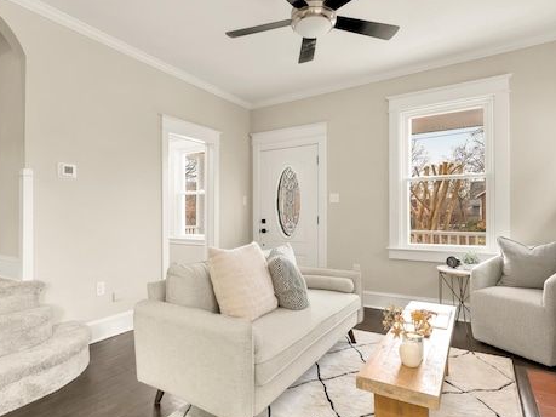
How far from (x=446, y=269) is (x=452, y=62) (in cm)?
226

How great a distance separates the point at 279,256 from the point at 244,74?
2576 millimetres

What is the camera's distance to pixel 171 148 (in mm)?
5748

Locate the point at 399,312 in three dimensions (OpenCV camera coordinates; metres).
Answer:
(0.74, 0.65, 2.16)

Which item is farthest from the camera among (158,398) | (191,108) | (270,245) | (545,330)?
(270,245)

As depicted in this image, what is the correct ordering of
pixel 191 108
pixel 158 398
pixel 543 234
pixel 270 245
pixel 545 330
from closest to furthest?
pixel 158 398, pixel 545 330, pixel 543 234, pixel 191 108, pixel 270 245

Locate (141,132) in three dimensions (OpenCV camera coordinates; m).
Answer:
(-1.46, -0.80, 3.52)

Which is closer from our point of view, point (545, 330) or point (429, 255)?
point (545, 330)

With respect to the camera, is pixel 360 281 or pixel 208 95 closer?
pixel 360 281

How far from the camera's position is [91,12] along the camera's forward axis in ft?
9.21

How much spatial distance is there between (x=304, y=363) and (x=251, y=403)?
561 mm

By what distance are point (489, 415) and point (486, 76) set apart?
323cm

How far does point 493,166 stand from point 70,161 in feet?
13.5

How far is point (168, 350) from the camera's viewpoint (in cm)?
182

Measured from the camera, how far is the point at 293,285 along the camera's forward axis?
2.46m

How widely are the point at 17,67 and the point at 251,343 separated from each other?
115 inches

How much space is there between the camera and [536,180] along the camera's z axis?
3.52 meters

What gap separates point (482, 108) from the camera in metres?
3.83

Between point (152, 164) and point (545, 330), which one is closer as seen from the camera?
point (545, 330)

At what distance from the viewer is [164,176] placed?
147 inches

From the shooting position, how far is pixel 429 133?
4.13m

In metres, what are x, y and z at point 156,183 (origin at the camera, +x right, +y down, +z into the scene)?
(-1.35, -0.27, 3.68)

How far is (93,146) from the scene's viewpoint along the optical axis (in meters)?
3.04
